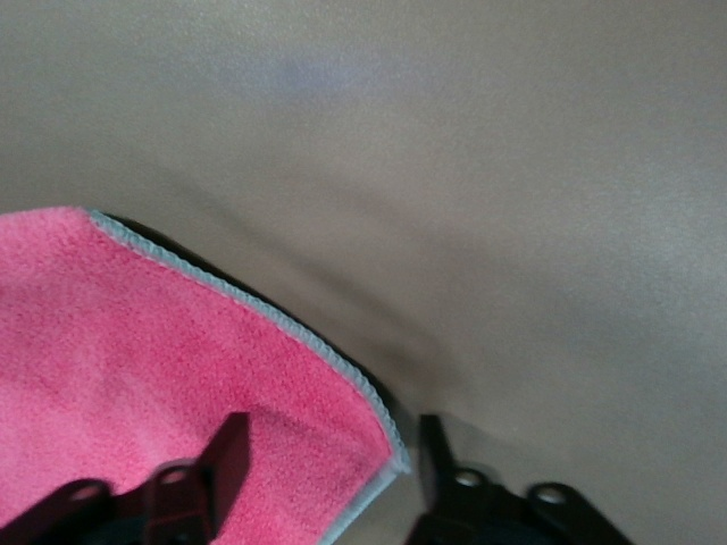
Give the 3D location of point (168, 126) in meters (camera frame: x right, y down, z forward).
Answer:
(-0.064, -0.048, 0.141)

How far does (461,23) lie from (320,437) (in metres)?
0.144

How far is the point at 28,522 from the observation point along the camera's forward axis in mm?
95

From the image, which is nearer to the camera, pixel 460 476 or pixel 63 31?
pixel 460 476

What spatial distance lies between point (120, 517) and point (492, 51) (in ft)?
0.515

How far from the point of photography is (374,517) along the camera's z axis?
0.558ft

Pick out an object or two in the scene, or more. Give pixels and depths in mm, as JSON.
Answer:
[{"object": "towel", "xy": [170, 341], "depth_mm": 156}]

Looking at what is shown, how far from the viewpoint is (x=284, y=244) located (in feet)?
0.481

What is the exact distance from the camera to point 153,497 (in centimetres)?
10.4

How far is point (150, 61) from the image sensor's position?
0.136 meters

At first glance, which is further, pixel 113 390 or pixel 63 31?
pixel 113 390

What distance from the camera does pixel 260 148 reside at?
5.50 inches

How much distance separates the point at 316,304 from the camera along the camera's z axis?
15.1cm

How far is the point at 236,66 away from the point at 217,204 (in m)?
0.044

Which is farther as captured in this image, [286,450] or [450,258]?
[286,450]

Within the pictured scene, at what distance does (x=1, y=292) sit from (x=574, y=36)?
0.659 ft

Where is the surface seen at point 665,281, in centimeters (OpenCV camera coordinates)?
(9.5, 0.2, 13.8)

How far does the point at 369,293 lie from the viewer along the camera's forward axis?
0.486 feet
